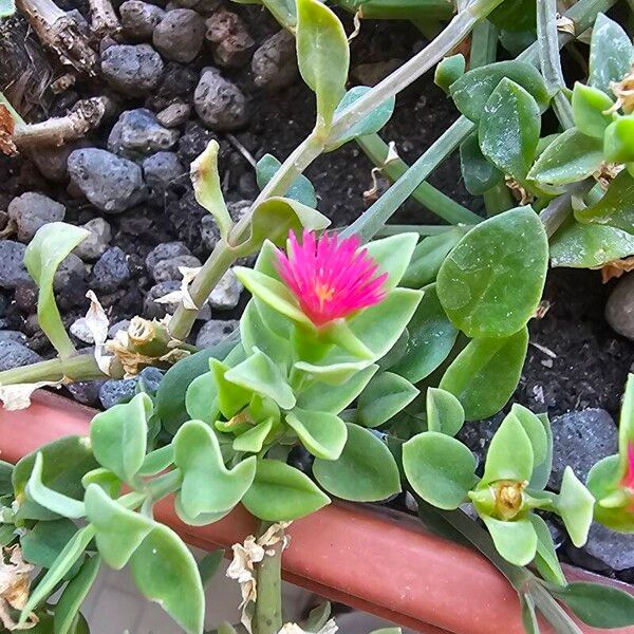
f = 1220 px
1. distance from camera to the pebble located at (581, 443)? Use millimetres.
191
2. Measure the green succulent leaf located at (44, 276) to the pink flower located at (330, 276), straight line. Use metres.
0.05
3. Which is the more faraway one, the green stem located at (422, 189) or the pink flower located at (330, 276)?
green stem
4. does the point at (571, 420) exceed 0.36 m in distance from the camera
no
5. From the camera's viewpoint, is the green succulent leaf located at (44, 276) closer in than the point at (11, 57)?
yes
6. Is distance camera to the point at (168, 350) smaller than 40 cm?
yes
